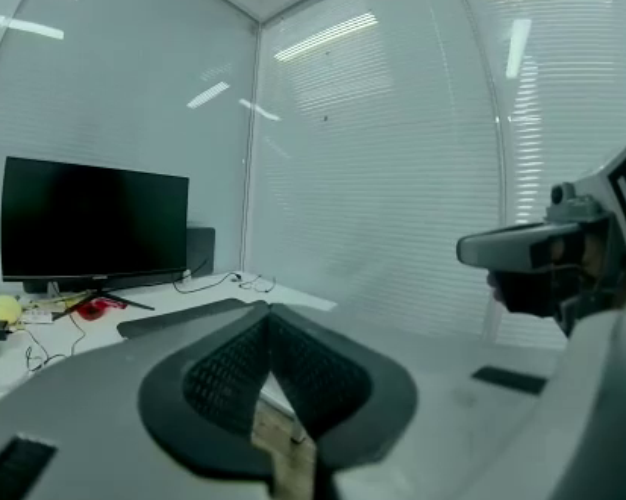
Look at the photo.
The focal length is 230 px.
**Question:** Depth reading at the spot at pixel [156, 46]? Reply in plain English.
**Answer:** Looks like 581 mm.

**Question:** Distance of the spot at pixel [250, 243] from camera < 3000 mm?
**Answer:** Yes

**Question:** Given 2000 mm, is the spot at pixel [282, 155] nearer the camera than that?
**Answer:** Yes

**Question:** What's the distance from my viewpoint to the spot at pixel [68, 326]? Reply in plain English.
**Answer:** Roughly 419 mm from the viewpoint.

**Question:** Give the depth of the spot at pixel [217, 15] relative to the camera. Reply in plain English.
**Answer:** Estimated at 760 mm.

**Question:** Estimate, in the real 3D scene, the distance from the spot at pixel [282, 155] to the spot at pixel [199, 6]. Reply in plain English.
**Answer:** It comes to 955 mm.

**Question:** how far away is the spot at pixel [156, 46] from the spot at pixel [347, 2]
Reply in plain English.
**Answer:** Close to 967 mm.

